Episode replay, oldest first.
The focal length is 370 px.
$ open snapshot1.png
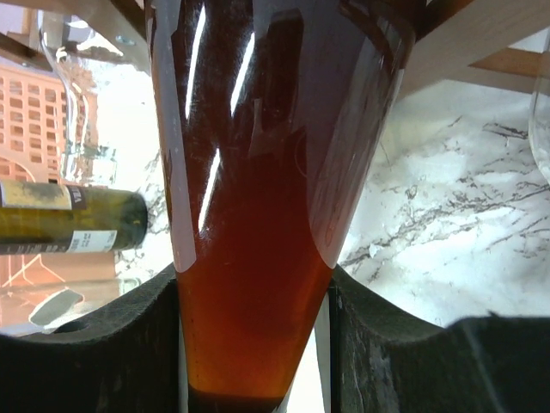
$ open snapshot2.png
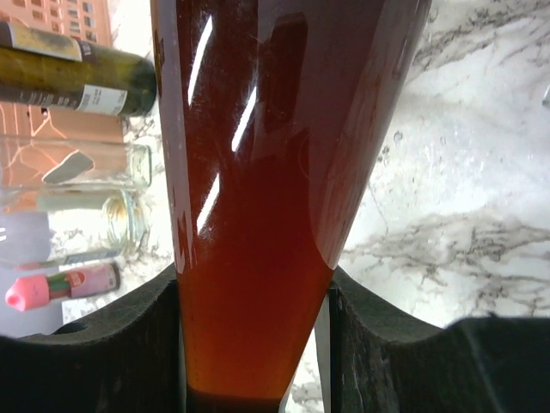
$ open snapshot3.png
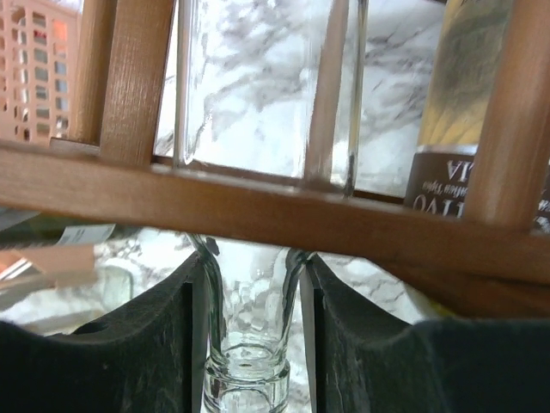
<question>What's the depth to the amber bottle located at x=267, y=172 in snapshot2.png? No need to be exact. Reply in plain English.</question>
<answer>The amber bottle located at x=267, y=172 in snapshot2.png is at a depth of 8 cm.</answer>
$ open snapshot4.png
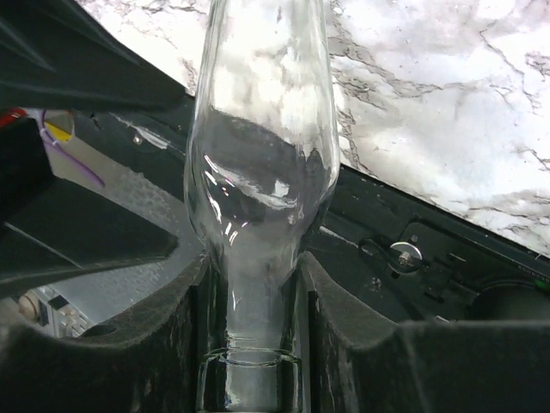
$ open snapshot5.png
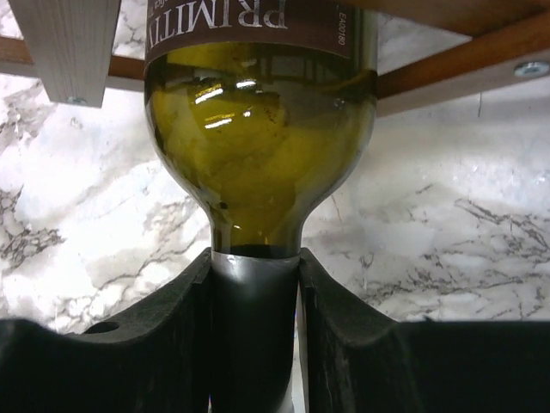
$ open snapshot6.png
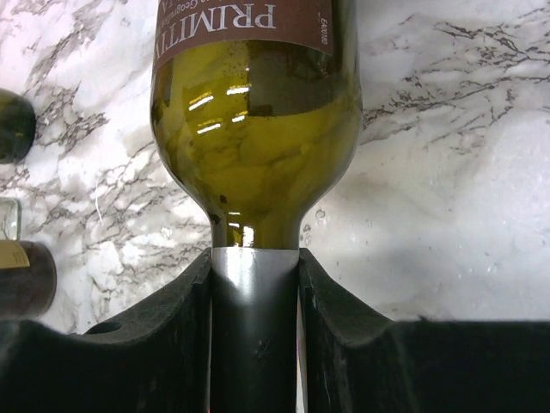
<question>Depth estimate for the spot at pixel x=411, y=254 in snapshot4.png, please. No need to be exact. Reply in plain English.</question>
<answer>The z-distance from the camera to the spot at pixel x=411, y=254 in snapshot4.png is 31 cm.</answer>
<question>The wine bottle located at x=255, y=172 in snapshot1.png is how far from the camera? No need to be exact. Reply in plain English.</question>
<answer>The wine bottle located at x=255, y=172 in snapshot1.png has a depth from the camera of 8 cm.</answer>
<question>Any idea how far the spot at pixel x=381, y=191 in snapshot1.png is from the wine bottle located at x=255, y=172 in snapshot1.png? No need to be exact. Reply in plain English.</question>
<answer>The real-world distance between the spot at pixel x=381, y=191 in snapshot1.png and the wine bottle located at x=255, y=172 in snapshot1.png is approximately 17 cm.</answer>
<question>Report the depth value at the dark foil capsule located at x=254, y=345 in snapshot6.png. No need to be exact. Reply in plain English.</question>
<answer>The camera is separated from the dark foil capsule located at x=254, y=345 in snapshot6.png by 11 cm.</answer>
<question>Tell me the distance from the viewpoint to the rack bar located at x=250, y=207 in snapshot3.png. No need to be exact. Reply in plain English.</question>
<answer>The distance between the lens and the rack bar located at x=250, y=207 in snapshot3.png is 8 cm.</answer>
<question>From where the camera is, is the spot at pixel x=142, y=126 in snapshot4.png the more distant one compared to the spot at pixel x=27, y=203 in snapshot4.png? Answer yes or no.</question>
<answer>Yes</answer>
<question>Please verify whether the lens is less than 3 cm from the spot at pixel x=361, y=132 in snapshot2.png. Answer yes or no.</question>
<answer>No</answer>
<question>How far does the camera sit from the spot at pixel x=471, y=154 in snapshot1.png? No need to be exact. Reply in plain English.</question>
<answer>The distance from the camera to the spot at pixel x=471, y=154 in snapshot1.png is 20 cm.</answer>
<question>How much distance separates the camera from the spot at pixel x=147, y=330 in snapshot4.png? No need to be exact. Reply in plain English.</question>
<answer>The estimated depth of the spot at pixel x=147, y=330 in snapshot4.png from the camera is 7 cm.</answer>
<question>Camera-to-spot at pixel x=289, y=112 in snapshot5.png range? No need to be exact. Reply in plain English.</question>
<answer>The depth of the spot at pixel x=289, y=112 in snapshot5.png is 11 cm.</answer>
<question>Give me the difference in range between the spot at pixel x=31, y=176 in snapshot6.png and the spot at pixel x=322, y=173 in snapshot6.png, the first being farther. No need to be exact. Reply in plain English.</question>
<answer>Seen from the camera, the spot at pixel x=31, y=176 in snapshot6.png lies further off than the spot at pixel x=322, y=173 in snapshot6.png by about 25 cm.</answer>
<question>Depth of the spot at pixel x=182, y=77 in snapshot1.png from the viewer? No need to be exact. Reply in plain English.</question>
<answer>Looking through the camera, the spot at pixel x=182, y=77 in snapshot1.png is about 7 cm away.</answer>
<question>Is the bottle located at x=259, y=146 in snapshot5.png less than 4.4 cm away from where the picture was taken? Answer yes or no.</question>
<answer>No</answer>
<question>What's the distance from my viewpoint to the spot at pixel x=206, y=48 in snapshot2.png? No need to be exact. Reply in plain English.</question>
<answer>The picture puts the spot at pixel x=206, y=48 in snapshot2.png at a depth of 7 cm.</answer>
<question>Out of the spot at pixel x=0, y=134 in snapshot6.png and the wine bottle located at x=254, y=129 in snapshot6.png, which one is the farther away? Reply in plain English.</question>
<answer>Between the spot at pixel x=0, y=134 in snapshot6.png and the wine bottle located at x=254, y=129 in snapshot6.png, the more distant from the lens is the spot at pixel x=0, y=134 in snapshot6.png.</answer>
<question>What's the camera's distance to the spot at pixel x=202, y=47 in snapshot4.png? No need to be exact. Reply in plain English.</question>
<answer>In camera coordinates, the spot at pixel x=202, y=47 in snapshot4.png has a depth of 36 cm.</answer>
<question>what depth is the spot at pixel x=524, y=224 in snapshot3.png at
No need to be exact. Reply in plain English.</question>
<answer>Along the camera's viewing axis, the spot at pixel x=524, y=224 in snapshot3.png is 9 cm out.</answer>
